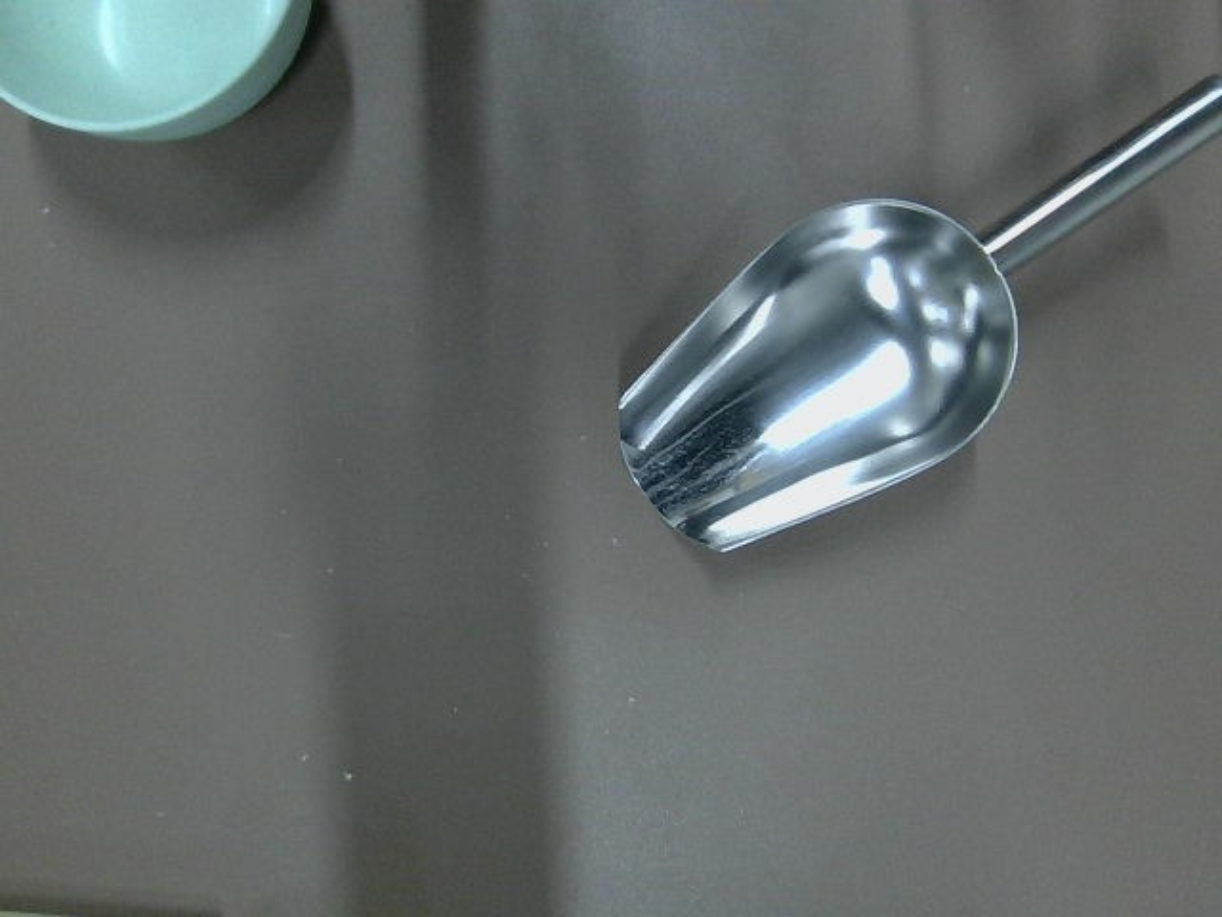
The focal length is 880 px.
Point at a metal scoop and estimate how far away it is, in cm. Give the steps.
Location: (820, 373)
Endpoints: (894, 199), (986, 423)
Apparent span = sqrt((986 - 894)^2 + (423 - 199)^2) = 242 px
Physical span ≈ 8.4 cm
Depth = focal length * physical span / apparent span = 880 * 8.4 / 242 = 30.5 cm
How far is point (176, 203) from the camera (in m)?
0.354
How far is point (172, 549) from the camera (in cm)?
35.3
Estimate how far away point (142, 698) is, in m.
0.354
